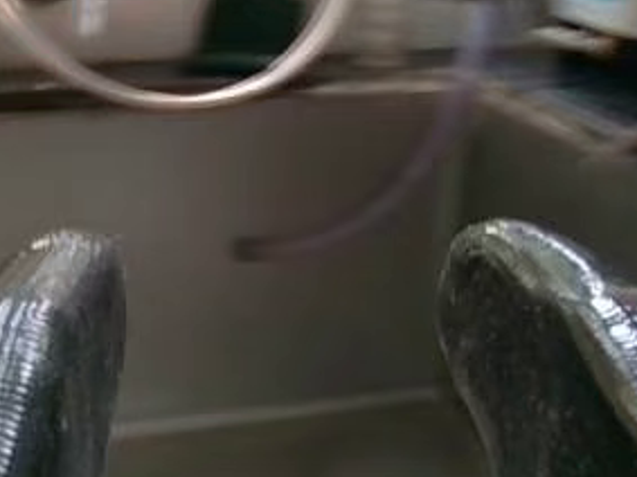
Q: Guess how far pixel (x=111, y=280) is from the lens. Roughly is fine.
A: about 0.09 m
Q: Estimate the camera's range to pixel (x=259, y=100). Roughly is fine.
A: about 0.53 m
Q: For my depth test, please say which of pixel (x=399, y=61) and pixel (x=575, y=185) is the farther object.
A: pixel (x=399, y=61)
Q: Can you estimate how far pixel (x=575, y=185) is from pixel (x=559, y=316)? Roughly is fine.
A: about 0.41 m
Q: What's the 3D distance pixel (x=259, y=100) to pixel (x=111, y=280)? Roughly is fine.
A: about 0.45 m
